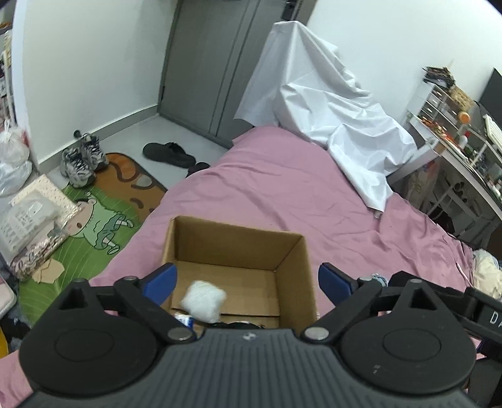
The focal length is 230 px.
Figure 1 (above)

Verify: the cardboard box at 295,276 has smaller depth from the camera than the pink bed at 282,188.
Yes.

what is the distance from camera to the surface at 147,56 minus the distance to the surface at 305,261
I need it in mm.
Close to 813 mm.

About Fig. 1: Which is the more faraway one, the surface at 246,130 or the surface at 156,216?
It's the surface at 246,130.

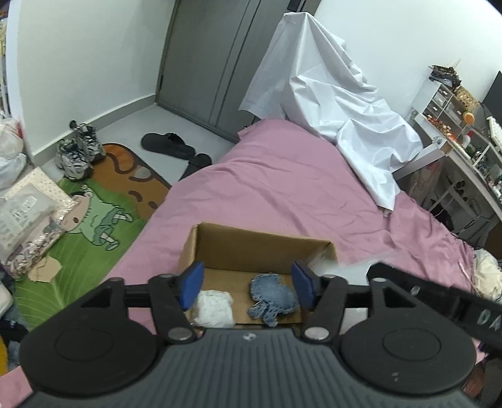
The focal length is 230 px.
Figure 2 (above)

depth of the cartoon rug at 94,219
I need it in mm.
Maybe 735 mm.

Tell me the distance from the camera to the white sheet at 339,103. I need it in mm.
I'd estimate 721 mm.

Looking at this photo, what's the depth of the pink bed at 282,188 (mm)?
The camera is 442 mm from the pink bed at 282,188.

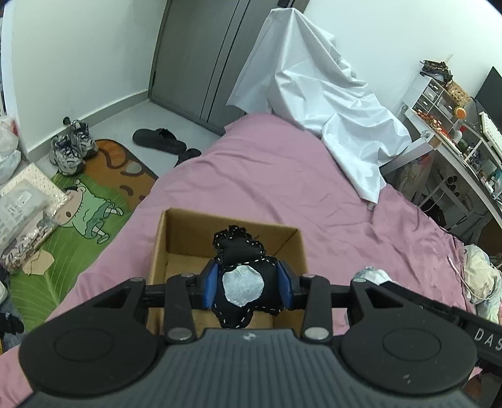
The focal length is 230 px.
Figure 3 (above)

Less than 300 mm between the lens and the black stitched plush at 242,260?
Yes.

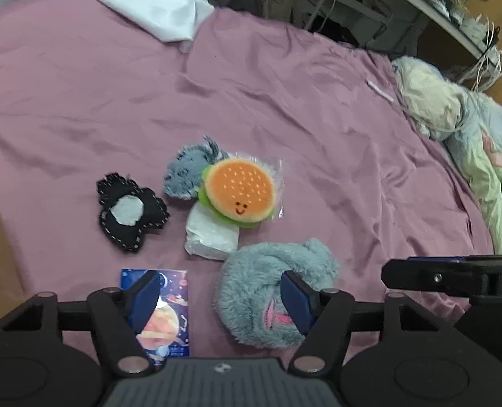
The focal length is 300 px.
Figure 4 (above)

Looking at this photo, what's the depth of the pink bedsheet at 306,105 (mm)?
It's 407 mm away.

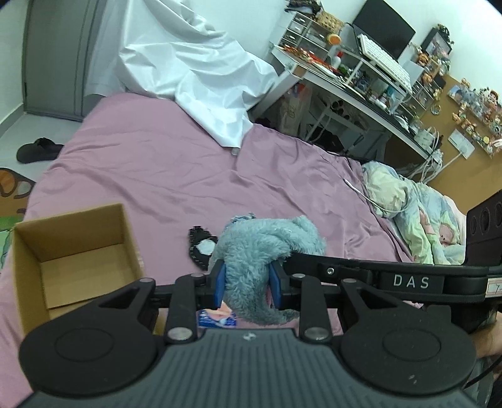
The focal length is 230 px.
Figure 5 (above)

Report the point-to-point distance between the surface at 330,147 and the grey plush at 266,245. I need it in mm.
Straight line: 1175 mm.

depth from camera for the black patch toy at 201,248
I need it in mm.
344 mm.

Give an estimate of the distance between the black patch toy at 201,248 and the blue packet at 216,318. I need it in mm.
Close to 108 mm.

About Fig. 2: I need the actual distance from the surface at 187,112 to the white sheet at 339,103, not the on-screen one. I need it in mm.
The distance is about 986 mm.

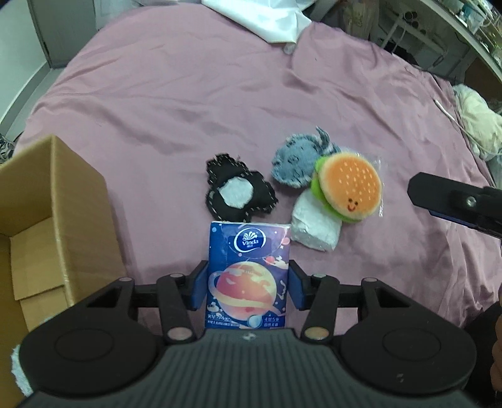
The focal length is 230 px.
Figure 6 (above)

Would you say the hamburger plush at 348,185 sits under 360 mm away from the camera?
Yes.

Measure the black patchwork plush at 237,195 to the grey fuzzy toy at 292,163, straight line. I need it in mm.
Roughly 58 mm in a straight line.

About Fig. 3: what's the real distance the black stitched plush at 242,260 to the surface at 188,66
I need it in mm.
My estimate is 1385 mm.

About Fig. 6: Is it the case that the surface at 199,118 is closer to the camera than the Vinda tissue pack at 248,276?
No.

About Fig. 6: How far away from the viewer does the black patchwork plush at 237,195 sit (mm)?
Roughly 192 mm.

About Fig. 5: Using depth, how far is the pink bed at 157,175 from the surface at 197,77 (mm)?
roughly 428 mm

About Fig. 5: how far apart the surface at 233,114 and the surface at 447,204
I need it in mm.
Just about 969 mm.

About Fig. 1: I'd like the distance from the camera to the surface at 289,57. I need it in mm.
It's about 601 mm away.

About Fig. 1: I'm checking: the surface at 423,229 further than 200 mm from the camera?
Yes.

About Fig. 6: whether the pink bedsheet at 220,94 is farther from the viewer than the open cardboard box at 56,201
Yes.

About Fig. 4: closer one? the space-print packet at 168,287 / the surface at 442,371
The closer one is the surface at 442,371.

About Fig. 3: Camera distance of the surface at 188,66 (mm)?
Looks like 1158 mm.

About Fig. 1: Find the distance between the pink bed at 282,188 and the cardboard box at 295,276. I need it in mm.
Close to 244 mm.

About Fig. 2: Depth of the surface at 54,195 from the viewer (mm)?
Roughly 690 mm.

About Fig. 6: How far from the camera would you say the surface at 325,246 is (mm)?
About 181 mm.

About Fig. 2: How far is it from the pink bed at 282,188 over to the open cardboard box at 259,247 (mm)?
Roughly 210 mm.

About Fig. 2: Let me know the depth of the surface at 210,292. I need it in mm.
I'd say 232 mm.

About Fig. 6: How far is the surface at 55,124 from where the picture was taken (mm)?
206 mm.

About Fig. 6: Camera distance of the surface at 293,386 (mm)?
About 41 mm from the camera.

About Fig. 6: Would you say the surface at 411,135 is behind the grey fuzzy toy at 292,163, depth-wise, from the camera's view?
Yes.

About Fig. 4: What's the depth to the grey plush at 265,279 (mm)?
I'd say 191 mm.

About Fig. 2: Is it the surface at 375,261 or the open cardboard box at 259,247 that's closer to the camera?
It looks like the open cardboard box at 259,247 is nearer.

